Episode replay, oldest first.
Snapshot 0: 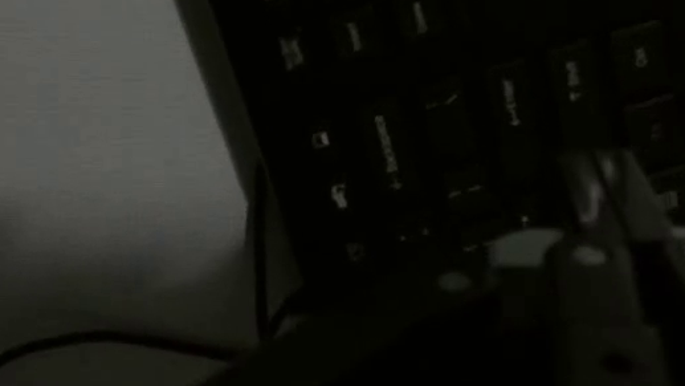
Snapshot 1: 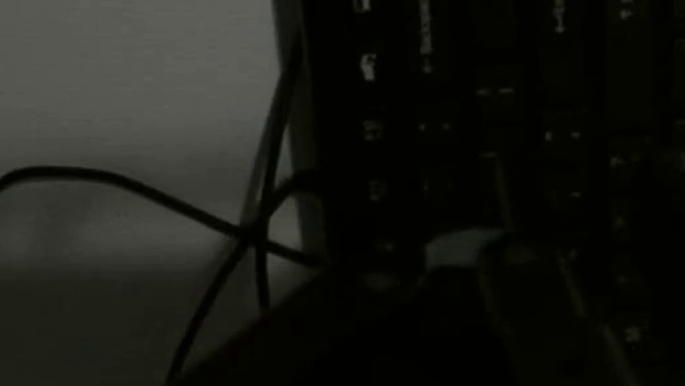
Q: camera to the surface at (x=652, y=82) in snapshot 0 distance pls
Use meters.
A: approx. 0.281 metres
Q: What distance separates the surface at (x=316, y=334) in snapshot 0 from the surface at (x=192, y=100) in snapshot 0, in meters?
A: approx. 0.206 metres
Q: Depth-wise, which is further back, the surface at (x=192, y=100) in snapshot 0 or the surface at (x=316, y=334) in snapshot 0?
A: the surface at (x=192, y=100) in snapshot 0
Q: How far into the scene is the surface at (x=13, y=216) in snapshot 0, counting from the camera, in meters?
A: approx. 0.332 metres
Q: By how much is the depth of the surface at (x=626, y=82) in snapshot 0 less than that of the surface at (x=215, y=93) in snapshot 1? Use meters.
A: 0.049 metres
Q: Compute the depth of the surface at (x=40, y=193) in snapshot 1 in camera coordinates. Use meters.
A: approx. 0.356 metres
